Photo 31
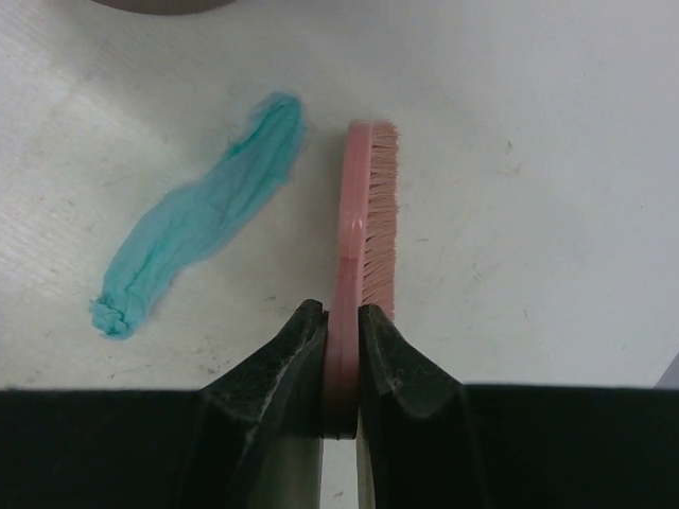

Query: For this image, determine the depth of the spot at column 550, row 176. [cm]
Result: 30.7cm.
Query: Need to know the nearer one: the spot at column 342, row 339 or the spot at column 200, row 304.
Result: The spot at column 342, row 339.
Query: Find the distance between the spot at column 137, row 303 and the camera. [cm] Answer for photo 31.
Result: 23.7cm.
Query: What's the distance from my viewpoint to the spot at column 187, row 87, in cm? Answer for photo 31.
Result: 22.1cm.
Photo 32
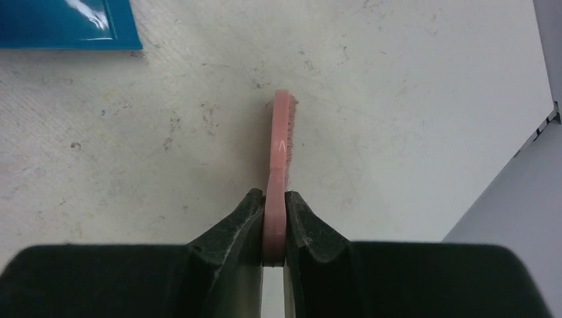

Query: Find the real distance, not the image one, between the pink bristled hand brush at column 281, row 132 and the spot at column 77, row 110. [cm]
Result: 15.3cm.
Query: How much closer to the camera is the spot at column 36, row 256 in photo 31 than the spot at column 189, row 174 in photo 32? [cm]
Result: 3.3cm.
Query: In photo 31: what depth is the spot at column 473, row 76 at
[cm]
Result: 27.0cm.
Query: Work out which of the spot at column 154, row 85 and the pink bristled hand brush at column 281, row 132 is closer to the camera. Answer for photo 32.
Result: The pink bristled hand brush at column 281, row 132.
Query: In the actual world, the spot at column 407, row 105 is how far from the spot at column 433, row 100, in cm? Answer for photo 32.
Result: 4.3cm.
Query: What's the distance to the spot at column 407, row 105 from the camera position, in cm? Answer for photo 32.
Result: 33.5cm.
